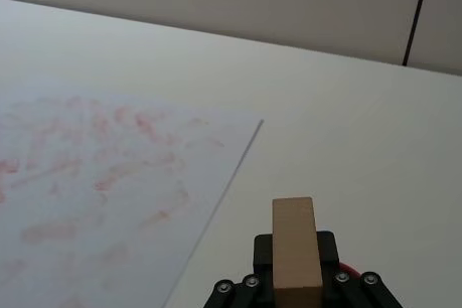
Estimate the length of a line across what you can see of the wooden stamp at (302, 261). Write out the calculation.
Real size ≈ 1.8 cm
Opposite edges: (272, 263), (319, 260)
Apparent size = √((319 − 272)² + (263 − 260)²) = 47 px
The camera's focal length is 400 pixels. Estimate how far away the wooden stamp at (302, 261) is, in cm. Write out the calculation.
Distance = focal length × real size ÷ apparent size = 400 × 1.8 ÷ 47 = 15.3 cm
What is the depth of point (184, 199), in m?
0.25
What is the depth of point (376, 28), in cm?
39.9
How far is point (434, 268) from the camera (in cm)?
22.0
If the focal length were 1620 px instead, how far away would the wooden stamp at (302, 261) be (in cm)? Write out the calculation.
Distance = focal length × real size ÷ apparent size = 1620 × 1.8 ÷ 47 = 62.0 cm
